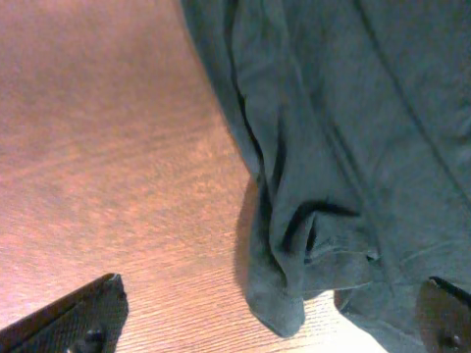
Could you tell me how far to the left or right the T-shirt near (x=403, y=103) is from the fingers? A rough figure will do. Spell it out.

Right: eighty-eight millimetres.

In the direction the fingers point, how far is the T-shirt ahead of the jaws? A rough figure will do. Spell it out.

One hundred forty-one millimetres.

